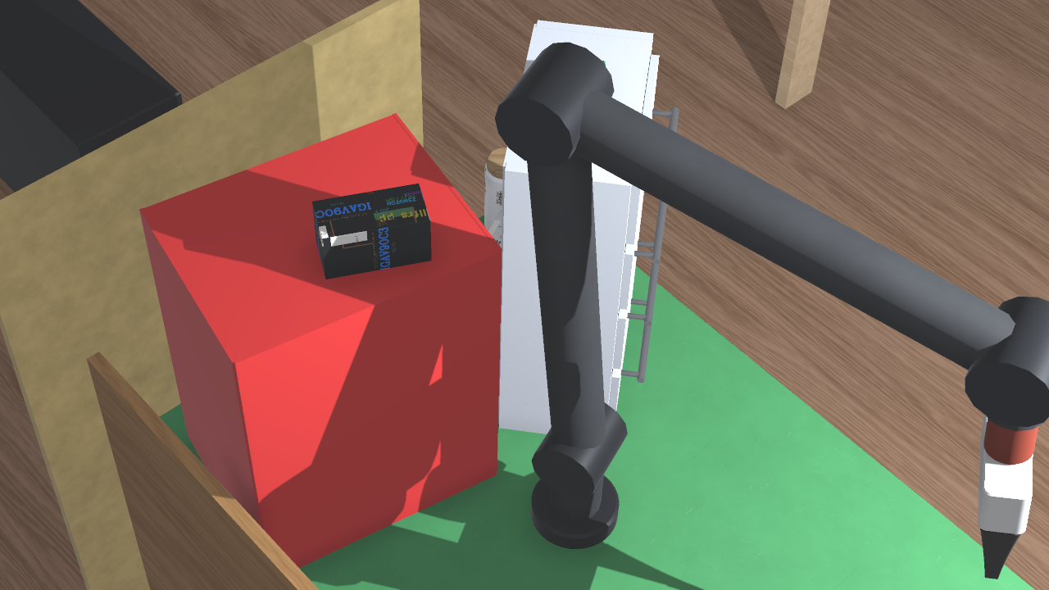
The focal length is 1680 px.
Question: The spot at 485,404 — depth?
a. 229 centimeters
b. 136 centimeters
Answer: a

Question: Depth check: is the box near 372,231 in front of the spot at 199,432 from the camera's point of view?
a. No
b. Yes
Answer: b

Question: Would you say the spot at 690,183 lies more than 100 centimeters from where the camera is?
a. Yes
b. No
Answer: a

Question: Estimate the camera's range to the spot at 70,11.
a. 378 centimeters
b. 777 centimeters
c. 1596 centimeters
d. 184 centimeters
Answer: a

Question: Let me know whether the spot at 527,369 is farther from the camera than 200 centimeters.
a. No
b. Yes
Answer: b

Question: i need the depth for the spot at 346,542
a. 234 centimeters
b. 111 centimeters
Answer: a

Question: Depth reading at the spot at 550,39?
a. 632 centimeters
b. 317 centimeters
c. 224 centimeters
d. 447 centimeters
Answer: c

